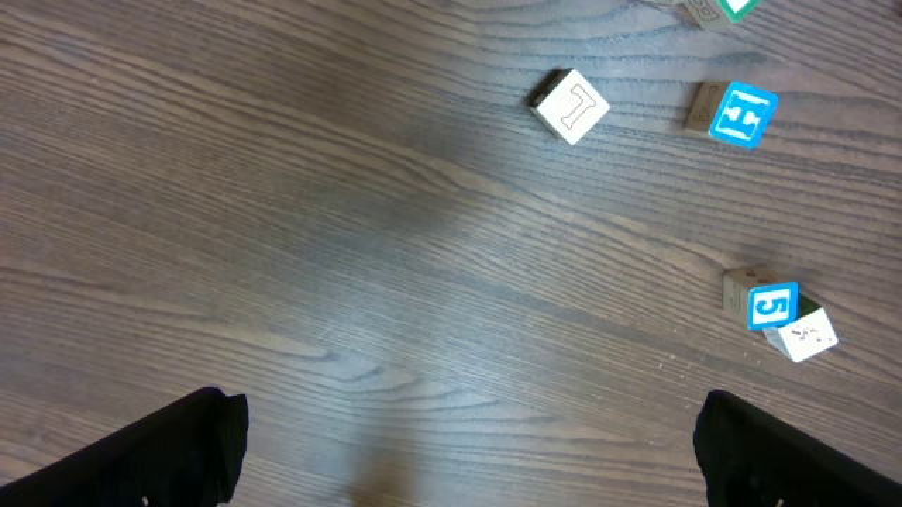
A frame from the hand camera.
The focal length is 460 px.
If objects are stored in an array ordered by image column, with index 0 at the left, which gets index 0: the white cube seen at (571, 106) or the bright blue printed cube seen at (734, 107)?
Answer: The white cube.
To keep clear of the white cube seen at (571, 106), should the operator jog the gripper to the right or left, as seen in the camera image?
Answer: Left.
